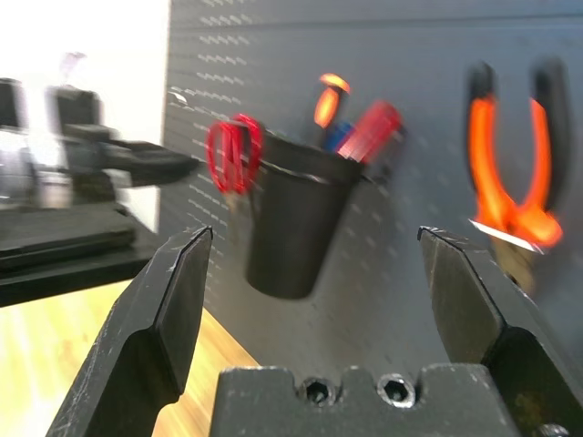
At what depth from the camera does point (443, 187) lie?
0.280 meters

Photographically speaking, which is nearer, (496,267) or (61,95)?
(496,267)

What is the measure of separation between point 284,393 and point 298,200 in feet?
0.687

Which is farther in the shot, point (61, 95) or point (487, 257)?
point (61, 95)

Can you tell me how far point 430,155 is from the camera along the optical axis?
11.27 inches

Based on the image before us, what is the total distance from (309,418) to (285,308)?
1.245 feet

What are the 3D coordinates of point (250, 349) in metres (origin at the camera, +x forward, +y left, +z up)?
(0.483, 0.050, -0.176)

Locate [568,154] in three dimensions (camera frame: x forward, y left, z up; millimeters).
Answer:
(189, -149, 34)

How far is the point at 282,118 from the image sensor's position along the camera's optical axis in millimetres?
410

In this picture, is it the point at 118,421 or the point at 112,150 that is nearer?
the point at 118,421

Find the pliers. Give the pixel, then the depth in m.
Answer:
[486,172], 0.226 m

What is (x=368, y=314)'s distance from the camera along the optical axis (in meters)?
0.341

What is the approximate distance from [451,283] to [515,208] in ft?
0.509

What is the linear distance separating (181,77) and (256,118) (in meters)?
0.220

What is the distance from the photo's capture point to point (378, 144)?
0.978 feet

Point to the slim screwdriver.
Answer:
(327, 106)

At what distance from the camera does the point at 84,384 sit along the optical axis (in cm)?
6.7

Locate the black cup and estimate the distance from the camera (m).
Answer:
(296, 214), 0.267 m

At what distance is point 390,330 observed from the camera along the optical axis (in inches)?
12.71

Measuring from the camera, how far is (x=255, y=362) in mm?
479
